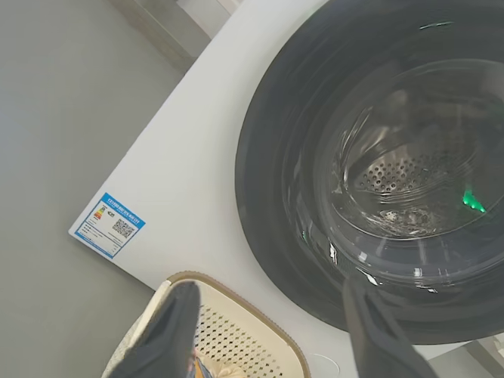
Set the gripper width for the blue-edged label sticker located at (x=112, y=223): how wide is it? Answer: 2.5 inches or so.
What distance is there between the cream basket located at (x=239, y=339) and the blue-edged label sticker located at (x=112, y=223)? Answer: The distance is about 10.6 inches.
